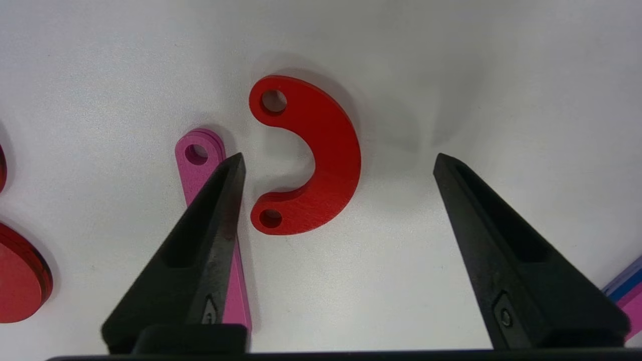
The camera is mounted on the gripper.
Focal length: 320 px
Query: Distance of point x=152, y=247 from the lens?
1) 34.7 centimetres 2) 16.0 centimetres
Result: 2
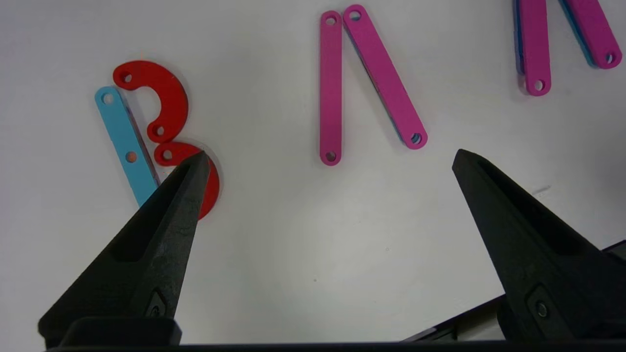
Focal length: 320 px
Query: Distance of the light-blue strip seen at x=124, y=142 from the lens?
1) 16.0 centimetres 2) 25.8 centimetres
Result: 2
